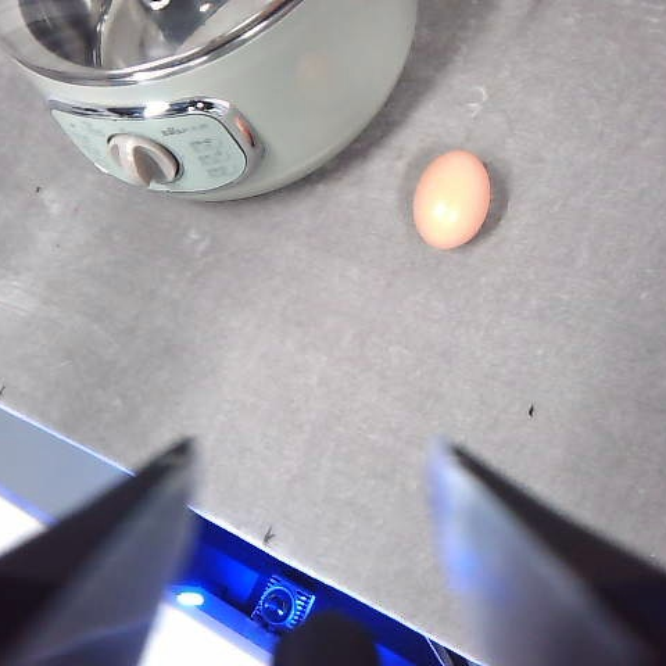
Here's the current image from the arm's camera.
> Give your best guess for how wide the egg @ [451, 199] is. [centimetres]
4.4 centimetres
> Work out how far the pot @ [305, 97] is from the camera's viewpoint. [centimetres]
34.1 centimetres
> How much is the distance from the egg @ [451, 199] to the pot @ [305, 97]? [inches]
3.8 inches
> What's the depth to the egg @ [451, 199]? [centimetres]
35.0 centimetres
